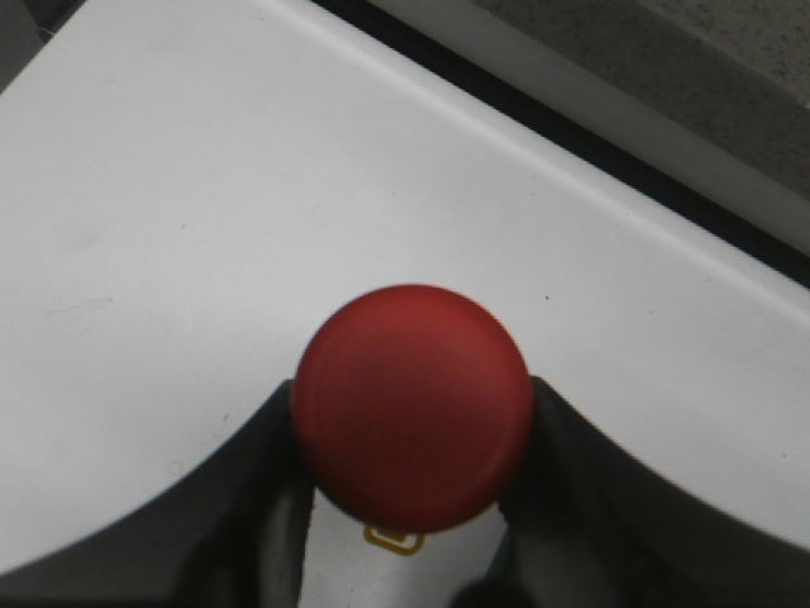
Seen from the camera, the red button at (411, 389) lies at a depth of 10.0 cm.
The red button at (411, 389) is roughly 3.9 cm across.
